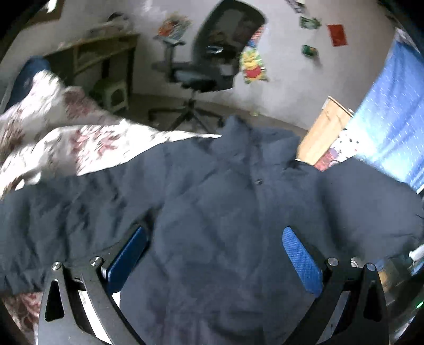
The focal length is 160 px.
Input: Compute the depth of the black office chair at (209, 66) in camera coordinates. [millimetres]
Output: 724 millimetres
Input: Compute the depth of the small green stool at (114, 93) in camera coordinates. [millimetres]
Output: 1020 millimetres
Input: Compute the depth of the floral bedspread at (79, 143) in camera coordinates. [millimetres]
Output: 290 millimetres
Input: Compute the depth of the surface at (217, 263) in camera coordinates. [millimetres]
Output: 197 millimetres
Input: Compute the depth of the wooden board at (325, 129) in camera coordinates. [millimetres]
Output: 1028 millimetres
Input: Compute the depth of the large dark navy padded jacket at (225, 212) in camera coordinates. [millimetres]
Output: 236 millimetres
